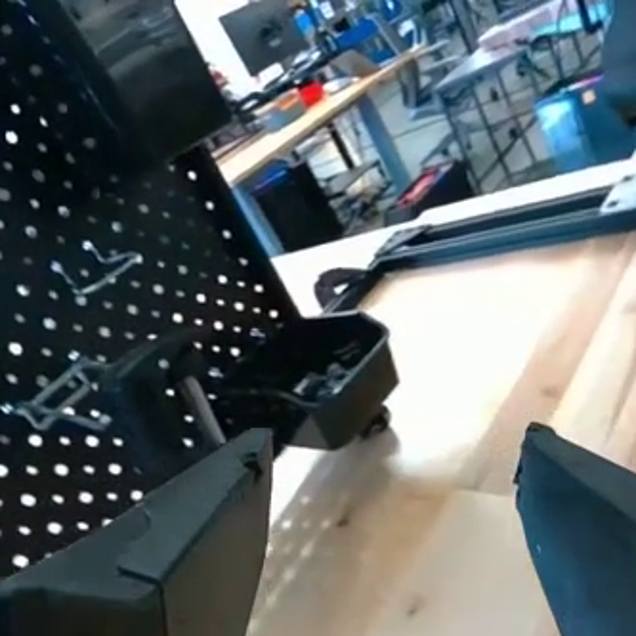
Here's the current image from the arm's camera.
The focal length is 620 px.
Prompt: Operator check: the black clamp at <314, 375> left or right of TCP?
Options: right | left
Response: left

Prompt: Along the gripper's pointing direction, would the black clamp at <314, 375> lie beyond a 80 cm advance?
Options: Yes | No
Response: No

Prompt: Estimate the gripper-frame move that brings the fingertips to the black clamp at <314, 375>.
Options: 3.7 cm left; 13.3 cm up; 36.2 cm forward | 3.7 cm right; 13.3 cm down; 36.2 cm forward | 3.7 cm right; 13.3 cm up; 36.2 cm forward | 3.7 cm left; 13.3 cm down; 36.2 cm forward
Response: 3.7 cm left; 13.3 cm down; 36.2 cm forward

